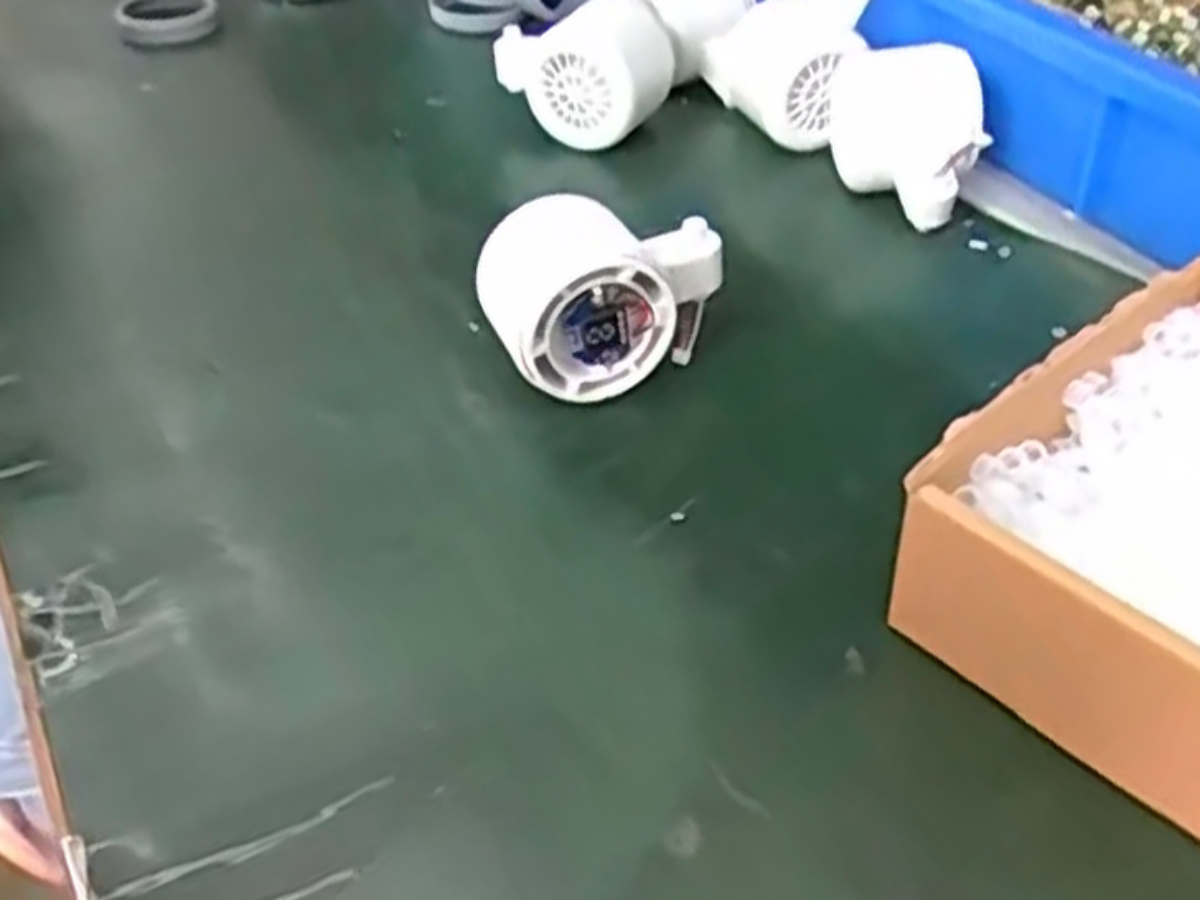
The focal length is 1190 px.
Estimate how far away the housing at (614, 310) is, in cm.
42.6
